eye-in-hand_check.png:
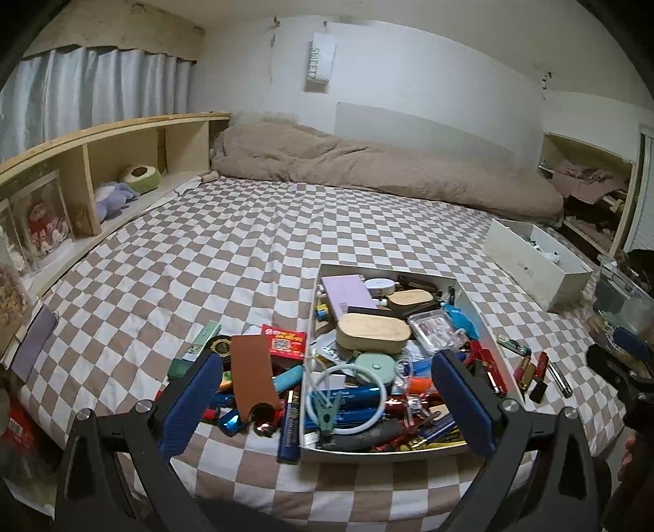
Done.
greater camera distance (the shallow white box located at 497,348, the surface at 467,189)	surface at 467,189
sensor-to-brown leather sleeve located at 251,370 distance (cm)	25.1
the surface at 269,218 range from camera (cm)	69.6
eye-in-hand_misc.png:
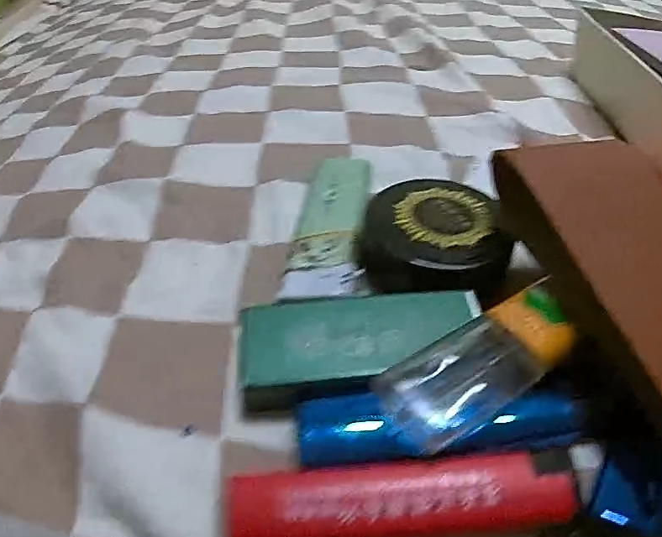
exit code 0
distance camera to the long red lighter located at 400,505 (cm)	9.5
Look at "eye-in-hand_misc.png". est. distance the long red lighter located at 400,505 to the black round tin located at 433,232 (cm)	8.4
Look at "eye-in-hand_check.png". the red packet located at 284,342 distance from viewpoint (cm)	32.2
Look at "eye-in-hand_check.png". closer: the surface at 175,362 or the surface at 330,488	surface at 330,488
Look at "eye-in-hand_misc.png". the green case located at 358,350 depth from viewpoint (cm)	12.9
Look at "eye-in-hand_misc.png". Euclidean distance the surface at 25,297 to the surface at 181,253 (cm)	6.3
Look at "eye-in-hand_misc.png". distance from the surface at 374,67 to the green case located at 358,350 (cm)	23.5
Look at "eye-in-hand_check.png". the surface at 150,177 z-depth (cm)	69.3
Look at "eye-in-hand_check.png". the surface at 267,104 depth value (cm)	109.7
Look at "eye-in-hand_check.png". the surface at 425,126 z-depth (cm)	111.6
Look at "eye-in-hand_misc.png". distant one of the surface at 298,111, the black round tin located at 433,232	surface at 298,111
